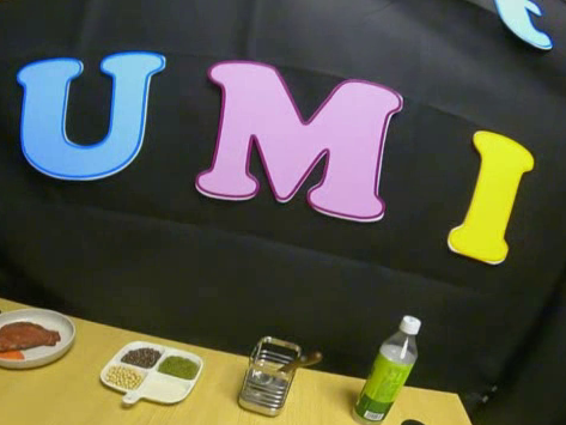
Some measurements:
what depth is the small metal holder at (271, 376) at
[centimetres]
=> 56.1 cm
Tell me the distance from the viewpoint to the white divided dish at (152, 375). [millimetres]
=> 570 mm
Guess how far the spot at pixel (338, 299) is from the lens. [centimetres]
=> 75.6 cm
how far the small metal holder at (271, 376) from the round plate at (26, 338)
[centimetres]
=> 46.9 cm
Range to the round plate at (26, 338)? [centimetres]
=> 58.5 cm
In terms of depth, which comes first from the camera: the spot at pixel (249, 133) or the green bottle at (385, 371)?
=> the green bottle at (385, 371)
